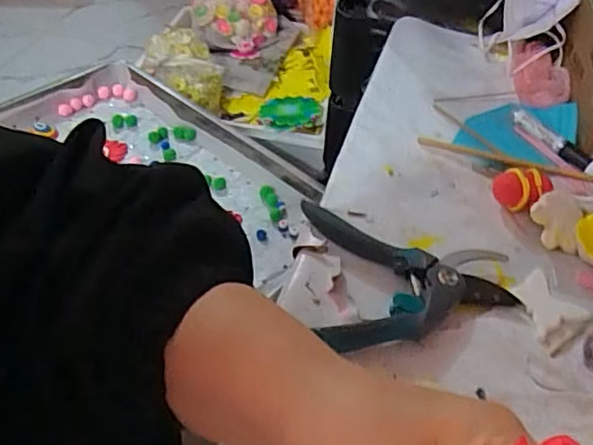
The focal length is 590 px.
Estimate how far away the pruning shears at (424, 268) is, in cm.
46.8
